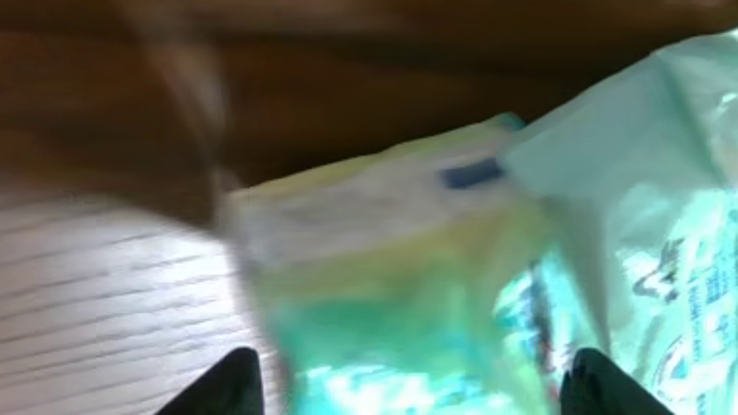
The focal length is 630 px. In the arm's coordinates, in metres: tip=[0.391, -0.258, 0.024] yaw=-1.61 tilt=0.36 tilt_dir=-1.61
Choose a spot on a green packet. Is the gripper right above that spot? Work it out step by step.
Green packet: pixel (406, 268)
Going straight down, the gripper lands at: (401, 386)
Gap right in the image ≈ 0.001 m
Gap up in the image ≈ 0.021 m
Image right, in the arm's axes = (cos(yaw), sin(yaw)) = (cos(-1.61), sin(-1.61)) = (-0.039, -0.999)
Image up, in the arm's axes = (-sin(yaw), cos(yaw)) = (0.999, -0.039)
Move = gap right * image right + gap up * image up = 0.001 * (-0.039, -0.999) + 0.021 * (0.999, -0.039) = (0.021, -0.002) m
New position = tip + move = (0.391, -0.258) + (0.021, -0.002) = (0.412, -0.260) m
Distance to move = sqrt(0.021^2 + (-0.002)^2) = 0.021 m
Lined up (within 0.02 m)? 0.021 >= 0.02, so no
